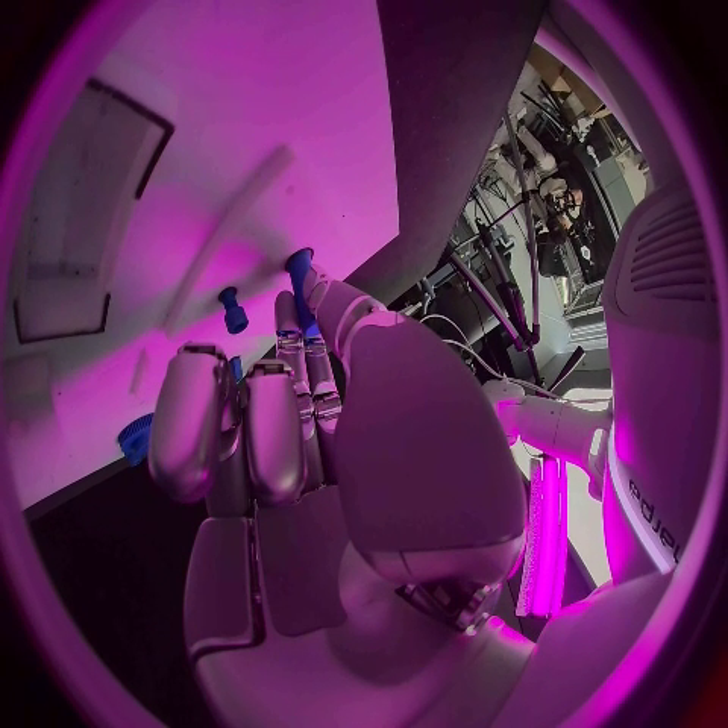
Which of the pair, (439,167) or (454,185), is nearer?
(439,167)

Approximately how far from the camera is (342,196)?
0.10 metres

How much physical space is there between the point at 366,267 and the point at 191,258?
0.19 metres

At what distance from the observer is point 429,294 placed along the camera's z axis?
1.21 m

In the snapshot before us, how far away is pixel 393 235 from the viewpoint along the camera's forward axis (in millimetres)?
202

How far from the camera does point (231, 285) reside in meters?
0.10

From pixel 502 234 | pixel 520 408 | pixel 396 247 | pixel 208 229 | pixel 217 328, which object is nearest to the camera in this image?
pixel 208 229

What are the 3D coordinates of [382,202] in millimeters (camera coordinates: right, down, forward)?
(18, -97, 135)

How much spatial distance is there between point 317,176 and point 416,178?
0.316 ft

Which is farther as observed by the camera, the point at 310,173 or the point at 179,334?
the point at 179,334

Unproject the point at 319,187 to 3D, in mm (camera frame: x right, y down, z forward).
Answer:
(-20, -72, 88)

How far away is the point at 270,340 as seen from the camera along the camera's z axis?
0.705 feet

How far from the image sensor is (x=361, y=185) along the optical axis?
10.6 centimetres

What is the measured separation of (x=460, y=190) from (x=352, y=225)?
0.547 feet

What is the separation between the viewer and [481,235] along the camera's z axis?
0.54 m

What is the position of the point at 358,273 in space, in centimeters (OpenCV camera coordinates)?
(0.0, -8.6, 23.6)

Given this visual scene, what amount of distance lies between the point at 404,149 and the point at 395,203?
5.1cm

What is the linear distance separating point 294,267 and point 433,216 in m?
0.20

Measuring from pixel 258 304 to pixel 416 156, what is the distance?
0.14m

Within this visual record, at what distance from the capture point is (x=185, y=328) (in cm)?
9.9

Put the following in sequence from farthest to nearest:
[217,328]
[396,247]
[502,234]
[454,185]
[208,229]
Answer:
1. [502,234]
2. [396,247]
3. [454,185]
4. [217,328]
5. [208,229]

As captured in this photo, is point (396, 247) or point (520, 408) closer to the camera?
point (396, 247)

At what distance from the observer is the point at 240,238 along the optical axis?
3.19 inches
